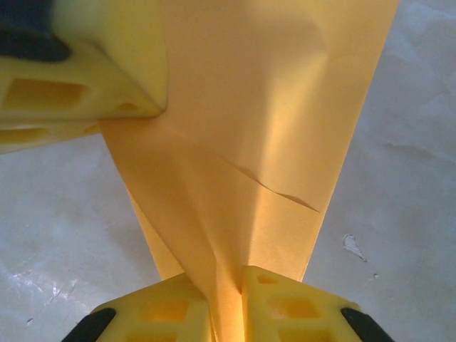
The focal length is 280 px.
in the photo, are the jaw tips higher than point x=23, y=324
yes
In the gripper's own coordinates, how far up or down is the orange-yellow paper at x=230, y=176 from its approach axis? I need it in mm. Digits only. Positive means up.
24
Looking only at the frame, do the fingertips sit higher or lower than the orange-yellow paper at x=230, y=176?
lower
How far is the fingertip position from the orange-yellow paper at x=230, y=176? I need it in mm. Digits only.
38
